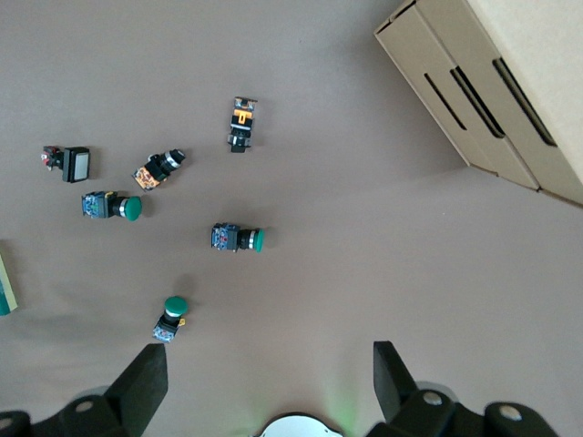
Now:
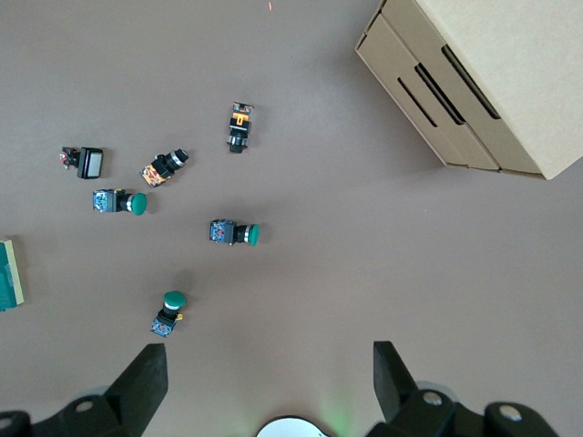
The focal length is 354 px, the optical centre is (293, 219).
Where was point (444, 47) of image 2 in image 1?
[497, 60]
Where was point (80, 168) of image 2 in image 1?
[65, 171]
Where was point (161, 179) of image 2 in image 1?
[156, 183]
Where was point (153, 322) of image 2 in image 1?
[154, 329]
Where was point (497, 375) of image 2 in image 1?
[506, 375]
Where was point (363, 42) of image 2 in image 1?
[386, 28]
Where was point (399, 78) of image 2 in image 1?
[426, 74]
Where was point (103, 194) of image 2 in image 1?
[93, 199]
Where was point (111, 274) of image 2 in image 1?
[107, 279]
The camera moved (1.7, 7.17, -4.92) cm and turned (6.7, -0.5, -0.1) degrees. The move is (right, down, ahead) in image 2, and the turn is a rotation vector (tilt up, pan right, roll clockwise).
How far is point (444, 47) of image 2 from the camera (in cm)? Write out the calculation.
Same point in image 1: (497, 60)
Lens distortion: small
Without the rotation = (497, 60) rotated by (-6.7, 0.5, 0.1) degrees = (492, 107)
Shift in y = 107 - 47 = 60 px
Pixels from centre = 107 - 219 = -112 px
Depth = (focal length * move down - pixels from centre * move ahead) / shift = (354 * 7.17 - (-112) * (-4.92)) / 60 = (2538.18 - 551.04) / 60 = 1987.14 / 60 = 33.1 cm
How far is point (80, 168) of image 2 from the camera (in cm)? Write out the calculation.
Same point in image 1: (65, 171)
Lens distortion: small
Without the rotation = (65, 171) rotated by (-6.7, 0.5, 0.1) degrees = (71, 212)
Shift in y = 212 - 168 = 44 px
Pixels from centre = 212 - 219 = -7 px
Depth = (focal length * move down - pixels from centre * move ahead) / shift = (354 * 7.17 - (-7) * (-4.92)) / 44 = (2538.18 - 34.44) / 44 = 2503.74 / 44 = 56.9 cm
